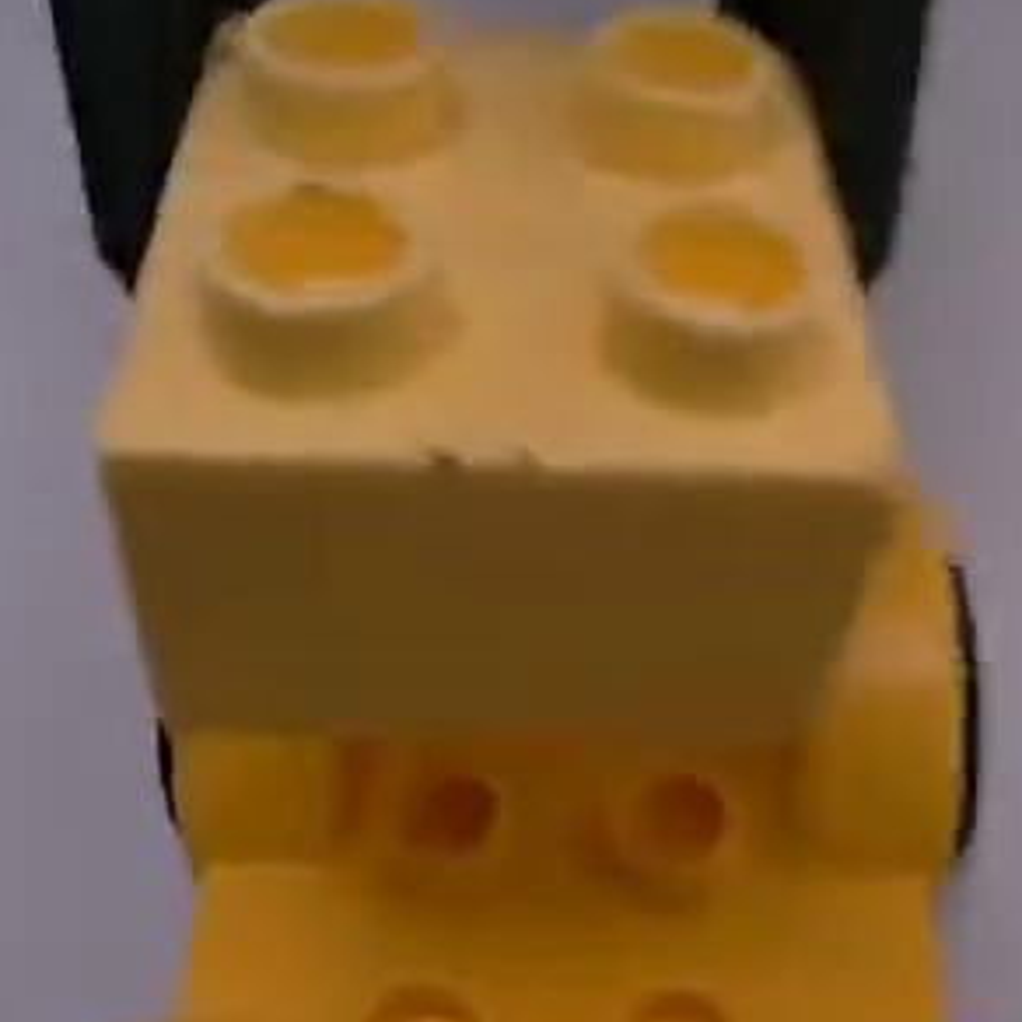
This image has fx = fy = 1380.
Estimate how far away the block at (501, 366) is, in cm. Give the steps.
Physical size: about 3.1 cm
Endpoints: (122, 358), (878, 375)
Apparent size = sqrt((878 - 122)^2 + (375 - 358)^2) = 756 px
Distance = focal length * physical size / apparent size = 1380 * 3.1 / 756 = 5.7 cm
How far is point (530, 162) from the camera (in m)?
0.066
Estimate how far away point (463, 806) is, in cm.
8.3
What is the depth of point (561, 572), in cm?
5.9
